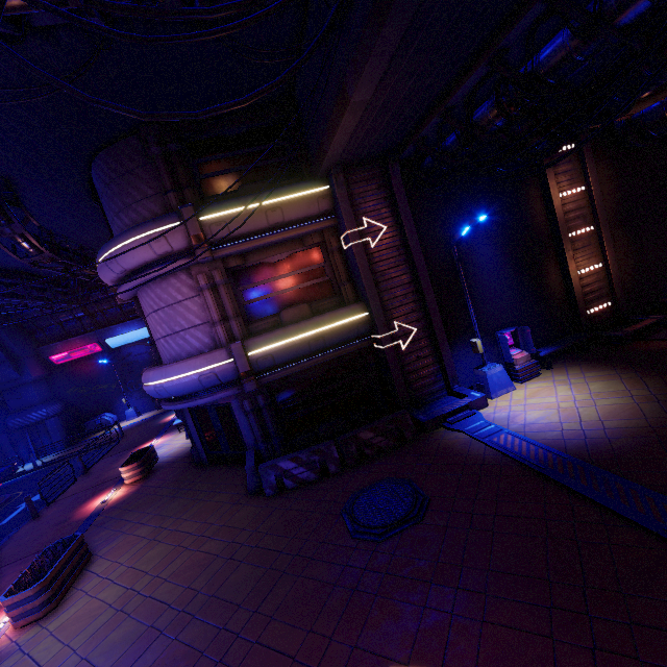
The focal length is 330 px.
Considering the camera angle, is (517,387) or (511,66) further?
(517,387)

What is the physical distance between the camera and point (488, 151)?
34.9 ft

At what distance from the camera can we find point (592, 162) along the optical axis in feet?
45.6

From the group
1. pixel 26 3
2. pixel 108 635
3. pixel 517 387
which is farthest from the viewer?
pixel 517 387

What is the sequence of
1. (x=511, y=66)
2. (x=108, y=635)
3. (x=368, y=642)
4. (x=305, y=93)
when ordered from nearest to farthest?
(x=368, y=642), (x=108, y=635), (x=511, y=66), (x=305, y=93)

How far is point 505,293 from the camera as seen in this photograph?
13617 mm

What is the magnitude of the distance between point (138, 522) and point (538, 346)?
16553 mm

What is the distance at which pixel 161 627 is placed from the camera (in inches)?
262

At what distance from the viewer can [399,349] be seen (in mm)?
12398

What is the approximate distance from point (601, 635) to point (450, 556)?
2.28 m

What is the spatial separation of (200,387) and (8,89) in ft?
27.5

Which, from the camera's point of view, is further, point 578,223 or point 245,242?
point 578,223

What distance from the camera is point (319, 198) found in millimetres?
11703

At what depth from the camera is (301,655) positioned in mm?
5273

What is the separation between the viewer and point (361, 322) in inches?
480

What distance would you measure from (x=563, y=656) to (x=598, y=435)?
5.56 m

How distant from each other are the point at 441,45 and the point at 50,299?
24593mm

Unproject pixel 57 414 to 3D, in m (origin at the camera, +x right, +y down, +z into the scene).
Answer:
(-24.02, 7.04, 29.06)

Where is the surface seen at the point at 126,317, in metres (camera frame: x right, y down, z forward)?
(-19.39, -1.51, 31.27)

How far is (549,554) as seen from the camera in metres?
5.59

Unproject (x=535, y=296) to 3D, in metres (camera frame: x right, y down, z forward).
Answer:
(8.44, -1.55, 13.95)

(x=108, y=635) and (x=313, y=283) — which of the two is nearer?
(x=108, y=635)

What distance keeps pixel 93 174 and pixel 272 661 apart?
15.4 m
